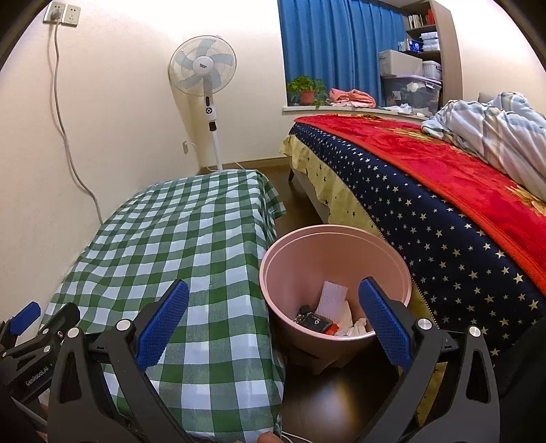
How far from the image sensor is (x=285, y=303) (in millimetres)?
439

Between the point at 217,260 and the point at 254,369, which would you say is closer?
the point at 254,369

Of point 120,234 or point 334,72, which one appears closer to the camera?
point 120,234

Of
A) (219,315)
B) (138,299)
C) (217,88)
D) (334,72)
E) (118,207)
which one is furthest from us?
(334,72)

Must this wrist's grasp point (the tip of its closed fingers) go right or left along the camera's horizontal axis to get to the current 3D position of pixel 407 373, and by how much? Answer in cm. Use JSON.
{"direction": "right", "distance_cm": 4.0}

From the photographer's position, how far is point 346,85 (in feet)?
6.072

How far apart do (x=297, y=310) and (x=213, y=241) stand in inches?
10.76

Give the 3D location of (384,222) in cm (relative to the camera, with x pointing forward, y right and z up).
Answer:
(35.5, 21.0, 0.3)

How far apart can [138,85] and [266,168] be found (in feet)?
3.966

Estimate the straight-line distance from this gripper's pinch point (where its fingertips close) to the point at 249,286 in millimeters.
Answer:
157

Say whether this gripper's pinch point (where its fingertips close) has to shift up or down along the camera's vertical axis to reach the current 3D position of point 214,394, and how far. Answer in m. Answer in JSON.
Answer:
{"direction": "down", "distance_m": 0.134}

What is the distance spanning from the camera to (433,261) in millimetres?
228

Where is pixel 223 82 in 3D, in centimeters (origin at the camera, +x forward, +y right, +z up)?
(110.3, -32.1, 91.5)

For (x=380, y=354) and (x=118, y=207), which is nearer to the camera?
(x=380, y=354)

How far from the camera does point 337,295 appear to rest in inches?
17.31

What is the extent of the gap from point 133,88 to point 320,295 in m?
1.026

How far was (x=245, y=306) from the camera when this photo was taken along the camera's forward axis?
24.5 centimetres

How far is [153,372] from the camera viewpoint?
0.544 ft

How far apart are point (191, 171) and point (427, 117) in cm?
235.0

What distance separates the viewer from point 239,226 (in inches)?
15.84

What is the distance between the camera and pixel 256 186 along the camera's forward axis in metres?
0.563

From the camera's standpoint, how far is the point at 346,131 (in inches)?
22.91

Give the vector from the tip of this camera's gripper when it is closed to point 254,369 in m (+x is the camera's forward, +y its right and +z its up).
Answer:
(0.051, -0.021, -0.115)

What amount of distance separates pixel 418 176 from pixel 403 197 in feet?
0.154

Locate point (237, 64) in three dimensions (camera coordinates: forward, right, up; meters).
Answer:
(1.218, -0.264, 1.191)

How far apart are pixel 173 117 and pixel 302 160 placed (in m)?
0.852

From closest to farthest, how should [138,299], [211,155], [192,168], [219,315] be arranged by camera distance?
1. [219,315]
2. [138,299]
3. [192,168]
4. [211,155]
